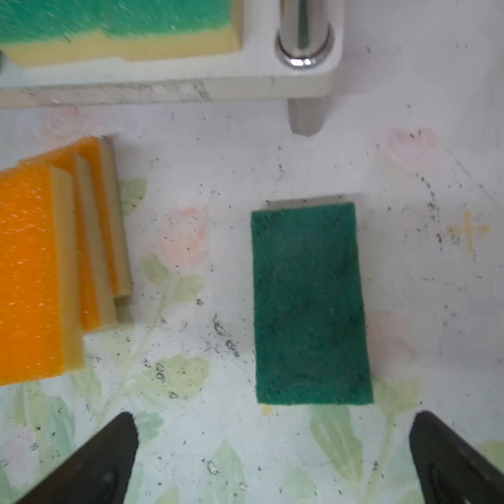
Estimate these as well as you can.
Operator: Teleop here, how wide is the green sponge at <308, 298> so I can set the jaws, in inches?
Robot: 2.7
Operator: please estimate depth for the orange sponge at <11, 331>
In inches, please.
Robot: 6.0
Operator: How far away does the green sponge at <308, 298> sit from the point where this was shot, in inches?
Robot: 7.0
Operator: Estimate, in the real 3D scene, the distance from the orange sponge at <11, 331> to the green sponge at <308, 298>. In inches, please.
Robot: 6.6
